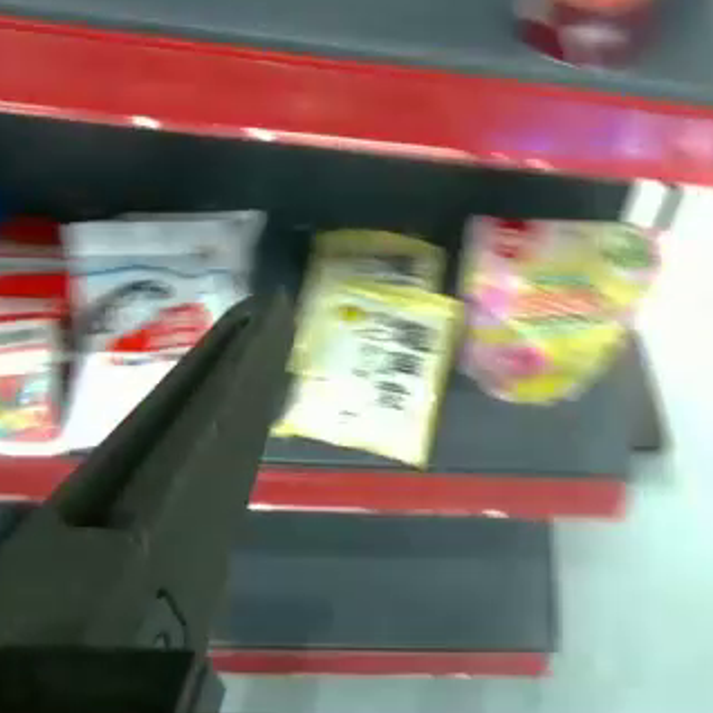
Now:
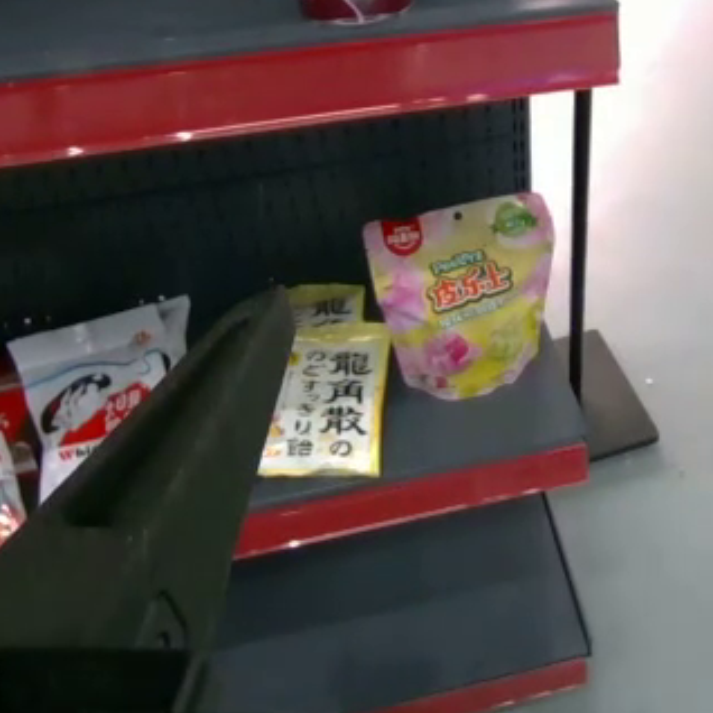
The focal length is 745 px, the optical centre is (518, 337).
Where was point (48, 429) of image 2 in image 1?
[95, 329]
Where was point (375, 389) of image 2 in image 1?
[435, 372]
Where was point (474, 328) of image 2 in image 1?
[553, 342]
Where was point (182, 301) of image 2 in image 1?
[258, 215]
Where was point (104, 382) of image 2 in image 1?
[161, 291]
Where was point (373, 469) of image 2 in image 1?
[417, 458]
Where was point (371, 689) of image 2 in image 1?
[338, 629]
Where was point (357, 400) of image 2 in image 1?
[412, 378]
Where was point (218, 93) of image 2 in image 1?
[411, 112]
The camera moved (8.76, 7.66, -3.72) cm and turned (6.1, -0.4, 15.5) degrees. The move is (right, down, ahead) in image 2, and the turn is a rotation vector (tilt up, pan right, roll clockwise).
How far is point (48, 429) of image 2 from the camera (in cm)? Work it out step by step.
Match in image 1: (95, 329)
Lens distortion: small
Without the rotation = (95, 329) rotated by (-6.1, 0.4, -15.5) degrees = (121, 521)
Disparity in y = 521 - 429 = 92 px
Pixels from centre = 521 - 337 = 184 px
Depth = (focal length * move down - pixels from centre * move ahead) / disparity = (745 * 7.66 - 184 * (-3.72)) / 92 = (5706.7 - (-684.48)) / 92 = 6391.18 / 92 = 69.5 cm
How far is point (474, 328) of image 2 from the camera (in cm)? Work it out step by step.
Match in image 1: (553, 342)
Lens distortion: small
Without the rotation = (553, 342) rotated by (-6.1, 0.4, -15.5) degrees = (569, 410)
Disparity in x = 569 - 474 = 95 px
Pixels from centre = 569 - 518 = 51 px
Depth = (focal length * move right - pixels from centre * move ahead) / disparity = (745 * 8.76 - 51 * (-3.72)) / 95 = (6526.2 - (-189.72)) / 95 = 6715.92 / 95 = 70.7 cm
